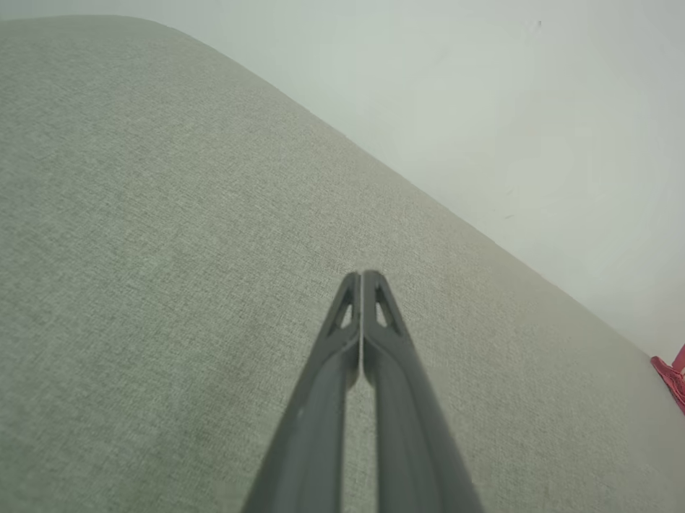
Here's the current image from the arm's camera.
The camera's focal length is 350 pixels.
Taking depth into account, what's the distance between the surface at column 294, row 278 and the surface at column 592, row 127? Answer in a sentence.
I'd say 581mm.
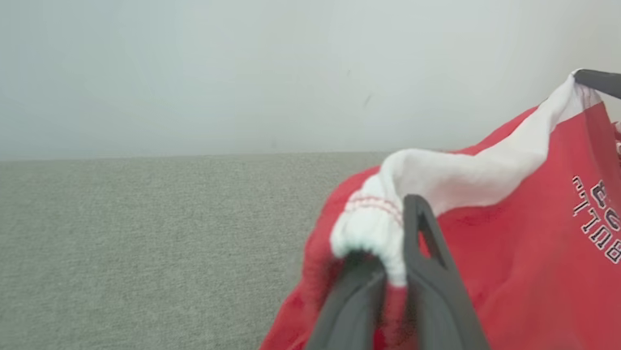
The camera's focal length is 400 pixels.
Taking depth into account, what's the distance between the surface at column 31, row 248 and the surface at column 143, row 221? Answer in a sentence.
I'd say 57mm.
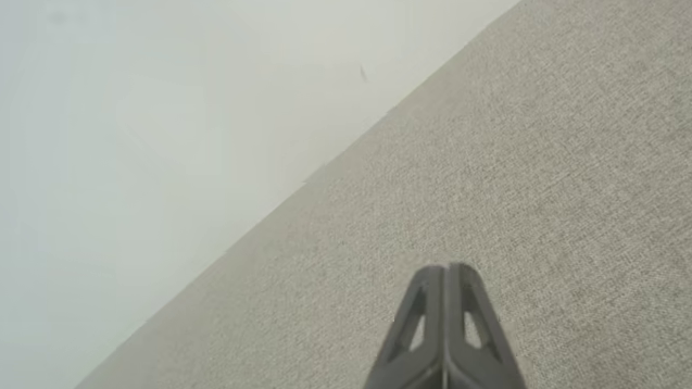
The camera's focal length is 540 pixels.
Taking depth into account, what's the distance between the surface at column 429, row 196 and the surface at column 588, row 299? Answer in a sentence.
I'd say 130mm.
